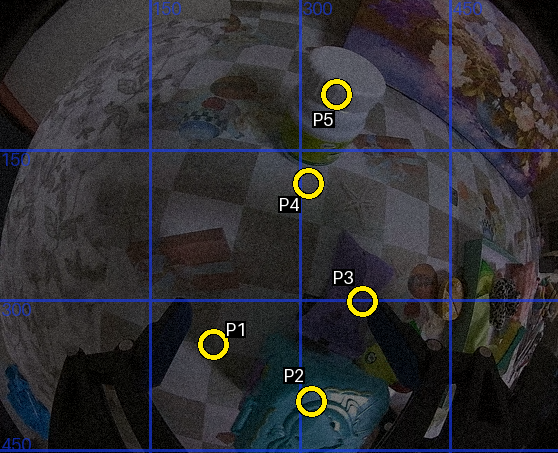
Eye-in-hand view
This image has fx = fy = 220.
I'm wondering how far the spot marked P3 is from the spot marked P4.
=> roughly 4.3 inches
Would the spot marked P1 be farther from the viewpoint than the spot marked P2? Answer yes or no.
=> yes
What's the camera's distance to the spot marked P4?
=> roughly 7.3 inches
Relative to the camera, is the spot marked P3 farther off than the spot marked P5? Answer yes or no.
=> yes
